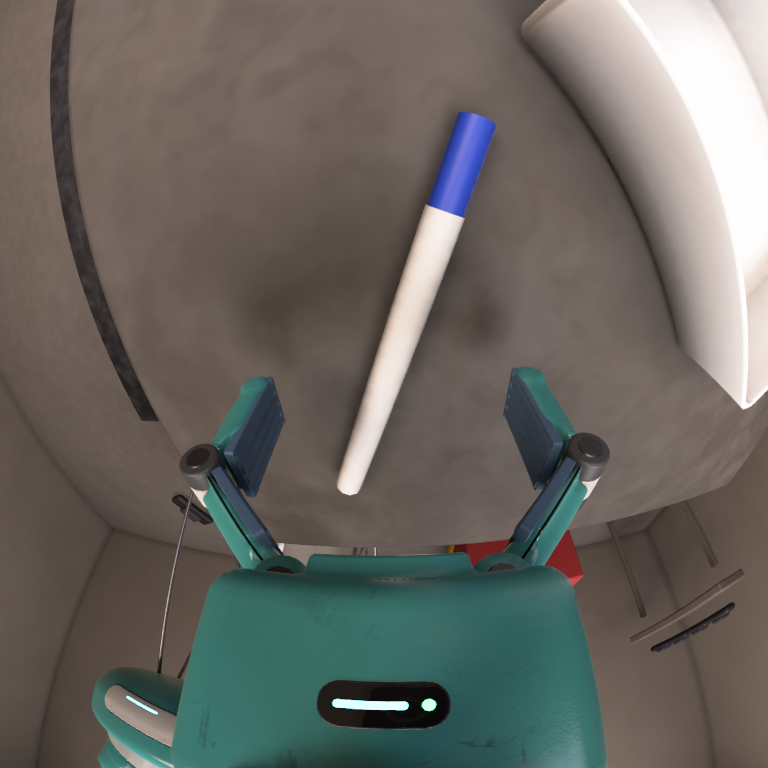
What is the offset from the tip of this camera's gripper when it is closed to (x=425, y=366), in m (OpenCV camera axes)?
(0.017, -0.013, 0.029)

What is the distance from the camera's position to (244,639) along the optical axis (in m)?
0.040

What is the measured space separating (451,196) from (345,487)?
17.0cm

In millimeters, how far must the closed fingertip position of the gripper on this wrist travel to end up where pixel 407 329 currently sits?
28

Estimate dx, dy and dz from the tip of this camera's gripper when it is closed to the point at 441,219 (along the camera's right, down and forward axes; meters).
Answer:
(0.018, -0.065, -0.026)

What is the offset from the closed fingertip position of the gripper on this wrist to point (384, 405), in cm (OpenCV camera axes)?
(-0.3, 0.6, 2.4)

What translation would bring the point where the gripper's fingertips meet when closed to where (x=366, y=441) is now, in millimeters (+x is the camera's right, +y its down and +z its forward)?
(-13, 26, 39)

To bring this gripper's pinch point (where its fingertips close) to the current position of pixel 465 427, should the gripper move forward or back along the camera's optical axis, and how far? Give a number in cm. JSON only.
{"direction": "forward", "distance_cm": 5.3}

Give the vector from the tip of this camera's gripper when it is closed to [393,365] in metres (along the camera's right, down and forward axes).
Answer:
(0.001, -0.013, 0.011)

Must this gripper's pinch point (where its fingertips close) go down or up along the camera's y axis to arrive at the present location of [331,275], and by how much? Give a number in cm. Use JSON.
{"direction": "up", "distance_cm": 5.2}

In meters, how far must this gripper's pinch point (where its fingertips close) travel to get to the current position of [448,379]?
0.045

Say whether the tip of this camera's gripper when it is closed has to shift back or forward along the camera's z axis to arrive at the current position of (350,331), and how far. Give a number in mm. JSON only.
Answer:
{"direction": "forward", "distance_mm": 19}

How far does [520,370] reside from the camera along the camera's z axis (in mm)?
123

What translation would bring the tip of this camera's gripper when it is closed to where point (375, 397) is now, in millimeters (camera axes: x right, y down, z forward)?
(-8, 2, 22)

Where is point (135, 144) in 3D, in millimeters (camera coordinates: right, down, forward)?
(-117, -113, 96)

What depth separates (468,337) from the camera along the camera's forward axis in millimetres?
155

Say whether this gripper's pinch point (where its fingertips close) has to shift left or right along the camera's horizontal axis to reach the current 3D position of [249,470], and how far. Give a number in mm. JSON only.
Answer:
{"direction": "left", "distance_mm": 50}

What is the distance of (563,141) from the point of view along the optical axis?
0.323 feet
